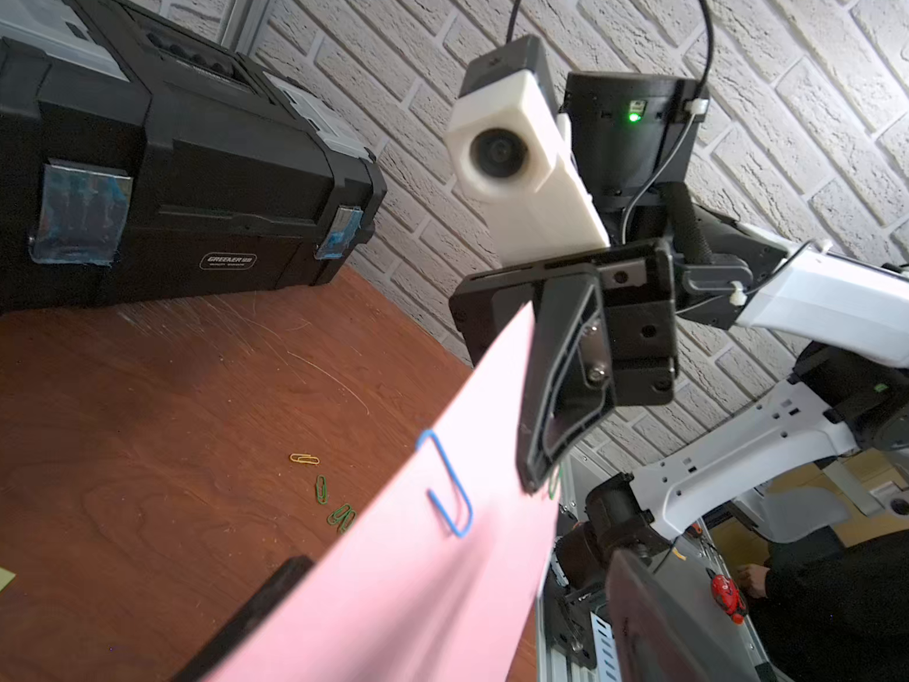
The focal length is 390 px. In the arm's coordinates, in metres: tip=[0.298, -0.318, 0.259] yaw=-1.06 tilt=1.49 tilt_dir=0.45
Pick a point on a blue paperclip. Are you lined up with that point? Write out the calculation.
Blue paperclip: at (425, 435)
Where the gripper would land if lowered straight down: (459, 567)
Offset right in the image ≈ -0.023 m
Offset up in the image ≈ 0.012 m
Image right, in the arm's axes = (cos(yaw), sin(yaw)) = (cos(-1.06), sin(-1.06)) = (0.489, -0.872)
Image up, in the arm's axes = (-sin(yaw), cos(yaw)) = (0.872, 0.489)
Move = offset right * image right + offset up * image up = -0.023 * (0.489, -0.872) + 0.012 * (0.872, 0.489) = (-0.001, 0.026) m
New position = tip + move = (0.298, -0.318) + (-0.001, 0.026) = (0.297, -0.292) m
Length of the move = sqrt((-0.001)^2 + 0.026^2) = 0.026 m
Lined up (within 0.02 m)? 0.026 >= 0.02, so no
